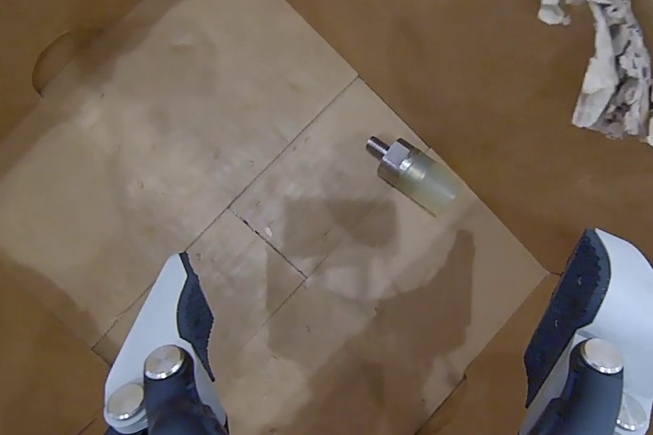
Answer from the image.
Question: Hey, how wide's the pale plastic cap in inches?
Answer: roughly 1.2 inches

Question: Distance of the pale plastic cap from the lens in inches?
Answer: roughly 8.4 inches

